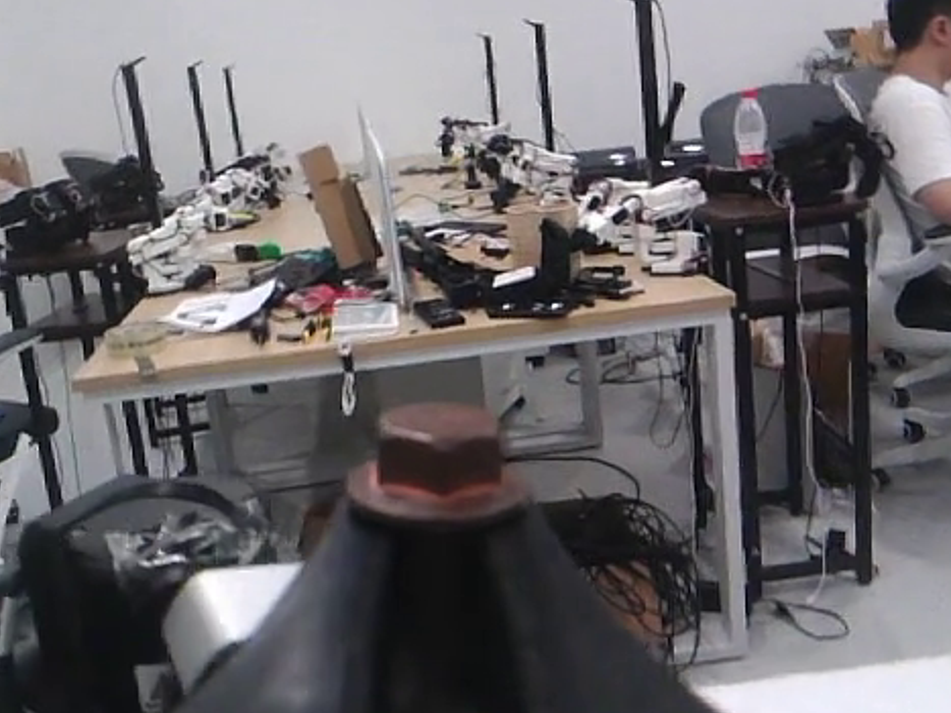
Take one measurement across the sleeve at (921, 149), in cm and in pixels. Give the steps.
Real size ≈ 20.2 cm
Opposite edges: (904, 97), (932, 183)
Size in the image = √((932 − 904)² + (183 − 97)²) = 90 px
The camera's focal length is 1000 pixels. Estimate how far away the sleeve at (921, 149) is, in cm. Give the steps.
Depth = focal length × real size / size in the image = 1000 × 20.2 / 90 = 224.4 cm
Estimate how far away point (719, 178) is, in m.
2.166
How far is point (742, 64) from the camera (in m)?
4.446
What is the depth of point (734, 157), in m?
2.324
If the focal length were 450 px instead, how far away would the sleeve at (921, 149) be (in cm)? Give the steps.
Depth = focal length × real size / size in the image = 450 × 20.2 / 90 = 101.0 cm
